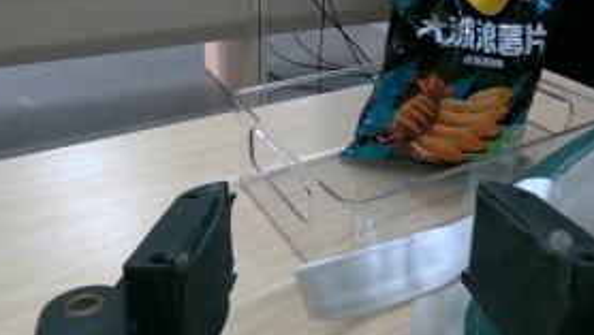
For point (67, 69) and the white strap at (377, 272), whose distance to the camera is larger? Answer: Point (67, 69)
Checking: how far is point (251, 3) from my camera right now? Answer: 1.62 metres
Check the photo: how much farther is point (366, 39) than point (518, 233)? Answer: 1.80 metres
